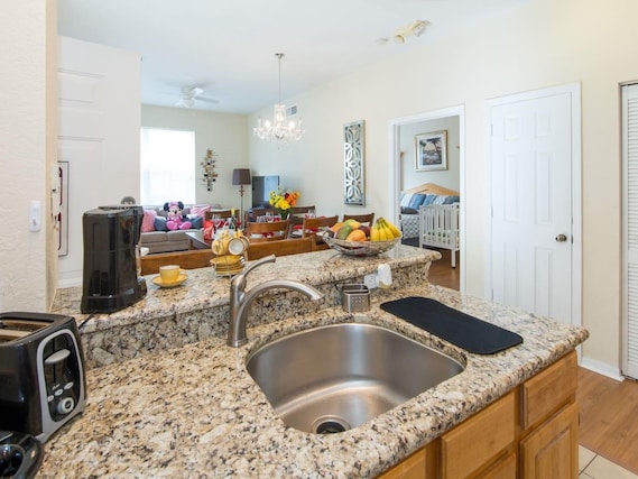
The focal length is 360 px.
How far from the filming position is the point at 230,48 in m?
3.86

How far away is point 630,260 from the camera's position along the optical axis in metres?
2.34

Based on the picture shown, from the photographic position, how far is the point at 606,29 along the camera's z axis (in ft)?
7.73

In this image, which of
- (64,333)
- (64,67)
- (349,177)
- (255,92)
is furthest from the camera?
(255,92)

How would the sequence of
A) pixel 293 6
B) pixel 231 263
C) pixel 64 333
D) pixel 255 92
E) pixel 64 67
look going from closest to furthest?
pixel 64 333, pixel 231 263, pixel 64 67, pixel 293 6, pixel 255 92

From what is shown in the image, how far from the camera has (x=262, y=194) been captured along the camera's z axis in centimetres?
686

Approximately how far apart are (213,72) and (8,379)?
4.80m

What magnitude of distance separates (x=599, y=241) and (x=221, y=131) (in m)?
6.67

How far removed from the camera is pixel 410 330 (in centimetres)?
112

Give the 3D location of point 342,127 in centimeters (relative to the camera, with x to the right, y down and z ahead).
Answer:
(32, -152, 485)

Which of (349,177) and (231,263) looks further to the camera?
(349,177)

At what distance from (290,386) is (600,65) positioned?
9.41 feet

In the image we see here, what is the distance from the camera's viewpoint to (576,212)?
8.36 ft

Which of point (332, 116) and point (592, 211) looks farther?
point (332, 116)

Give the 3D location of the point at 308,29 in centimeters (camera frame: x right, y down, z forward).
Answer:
(-9, -199, 340)

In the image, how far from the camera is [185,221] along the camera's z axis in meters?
5.72

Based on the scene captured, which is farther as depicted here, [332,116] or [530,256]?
[332,116]

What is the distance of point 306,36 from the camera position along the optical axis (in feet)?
11.6

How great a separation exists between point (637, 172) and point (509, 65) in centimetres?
129

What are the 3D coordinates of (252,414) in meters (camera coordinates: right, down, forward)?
(-0.13, 0.35, 0.72)

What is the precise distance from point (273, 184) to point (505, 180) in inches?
170

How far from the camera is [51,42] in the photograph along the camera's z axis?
114 cm

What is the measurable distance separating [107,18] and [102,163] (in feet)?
6.61
